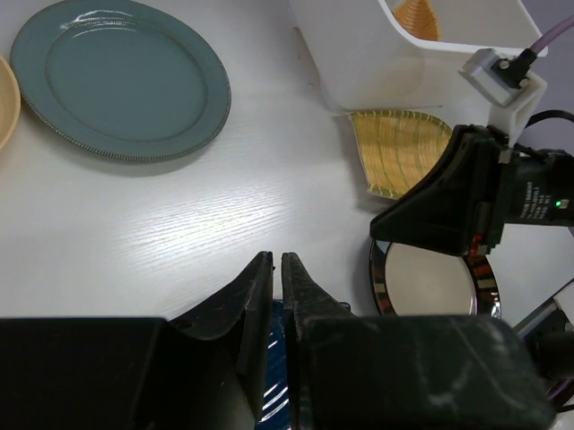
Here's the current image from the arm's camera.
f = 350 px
Shifting the gripper to the camera's left: is that moving closer to the yellow leaf located at x=399, y=149?
no
When the gripper slides sideways to push the yellow leaf located at x=399, y=149, which side of the gripper trails, right or left, from the camera's view?
left
